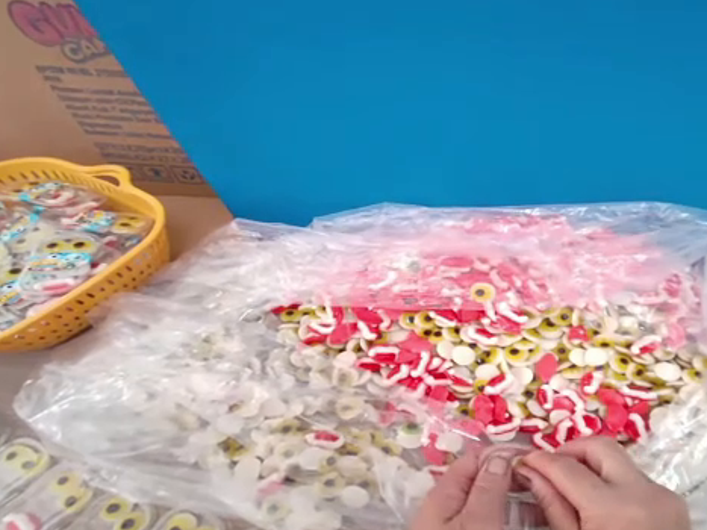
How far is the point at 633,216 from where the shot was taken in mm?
320

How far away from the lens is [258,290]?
1.553 ft

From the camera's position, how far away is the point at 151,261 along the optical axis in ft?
1.641

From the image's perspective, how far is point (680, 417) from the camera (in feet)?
1.028

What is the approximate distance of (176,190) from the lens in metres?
0.638

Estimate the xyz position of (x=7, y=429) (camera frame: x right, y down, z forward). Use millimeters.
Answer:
(-269, 177, 458)

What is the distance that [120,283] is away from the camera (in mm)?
480

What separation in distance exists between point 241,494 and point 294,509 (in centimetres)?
4.3

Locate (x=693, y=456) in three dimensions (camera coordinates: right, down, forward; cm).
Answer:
(24.8, 19.0, 29.5)

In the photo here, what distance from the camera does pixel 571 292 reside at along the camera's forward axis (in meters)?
0.377

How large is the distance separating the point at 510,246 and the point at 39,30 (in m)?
0.453

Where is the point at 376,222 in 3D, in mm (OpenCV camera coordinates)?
(21, -47, 407)

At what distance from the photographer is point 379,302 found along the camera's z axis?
0.432 meters

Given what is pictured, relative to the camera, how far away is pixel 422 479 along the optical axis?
34.7cm
